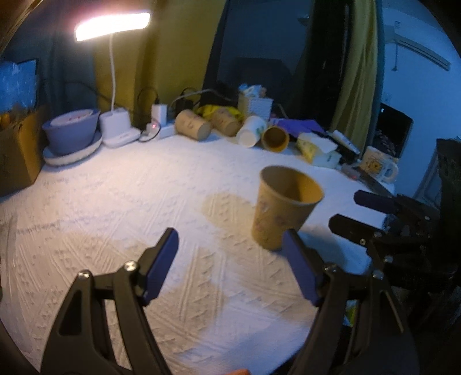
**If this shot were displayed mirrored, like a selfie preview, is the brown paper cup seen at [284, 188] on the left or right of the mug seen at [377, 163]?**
right

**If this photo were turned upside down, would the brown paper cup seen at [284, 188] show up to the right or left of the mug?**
right

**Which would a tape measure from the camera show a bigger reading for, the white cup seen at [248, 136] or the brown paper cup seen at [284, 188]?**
the white cup

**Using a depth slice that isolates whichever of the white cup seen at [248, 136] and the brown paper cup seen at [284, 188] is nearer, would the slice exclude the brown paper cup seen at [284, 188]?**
no

